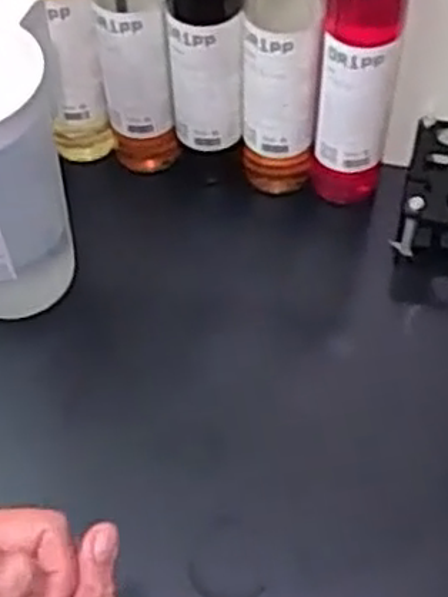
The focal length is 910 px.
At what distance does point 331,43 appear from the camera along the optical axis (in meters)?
0.718

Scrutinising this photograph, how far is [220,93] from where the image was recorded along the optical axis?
0.782 metres

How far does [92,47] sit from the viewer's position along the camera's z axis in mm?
786

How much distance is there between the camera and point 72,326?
78.8 cm

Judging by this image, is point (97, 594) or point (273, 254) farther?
point (273, 254)

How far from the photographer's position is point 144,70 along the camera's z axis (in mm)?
786

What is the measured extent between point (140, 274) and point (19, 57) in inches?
9.98

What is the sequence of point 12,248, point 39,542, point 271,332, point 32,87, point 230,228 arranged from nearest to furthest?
point 39,542, point 32,87, point 12,248, point 271,332, point 230,228

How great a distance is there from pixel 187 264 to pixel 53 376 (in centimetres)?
15.9

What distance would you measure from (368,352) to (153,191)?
274mm

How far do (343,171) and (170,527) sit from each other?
37.4cm

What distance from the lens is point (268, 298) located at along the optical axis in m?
0.797

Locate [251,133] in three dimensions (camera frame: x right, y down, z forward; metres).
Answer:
(0.025, -0.149, 0.812)

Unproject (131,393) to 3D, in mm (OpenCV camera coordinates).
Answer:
(-74, 77, 738)

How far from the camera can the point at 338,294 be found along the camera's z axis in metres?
0.801

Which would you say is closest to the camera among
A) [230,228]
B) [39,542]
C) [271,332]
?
[39,542]

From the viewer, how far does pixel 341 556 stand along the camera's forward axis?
669 millimetres

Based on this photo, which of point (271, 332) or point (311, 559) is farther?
point (271, 332)

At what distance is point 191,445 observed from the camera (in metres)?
0.713

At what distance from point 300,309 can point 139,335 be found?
5.54 inches

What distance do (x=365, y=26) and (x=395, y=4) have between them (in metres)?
0.031

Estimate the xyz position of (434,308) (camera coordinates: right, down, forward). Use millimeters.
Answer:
(183, 8, 796)

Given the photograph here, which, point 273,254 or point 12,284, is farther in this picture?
point 273,254
